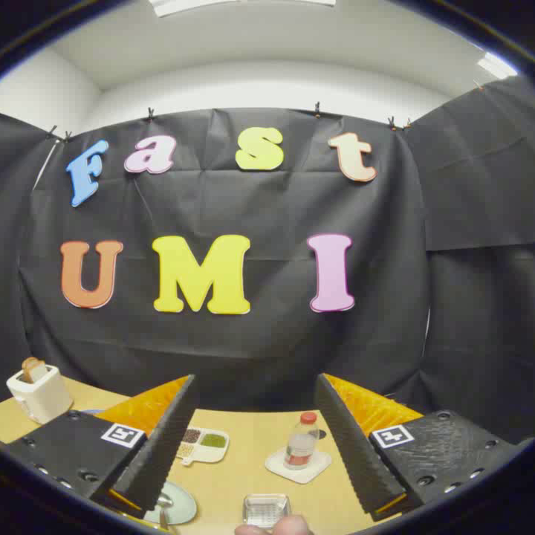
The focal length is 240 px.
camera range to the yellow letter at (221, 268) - 0.770 m
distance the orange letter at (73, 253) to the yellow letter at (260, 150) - 0.869 m
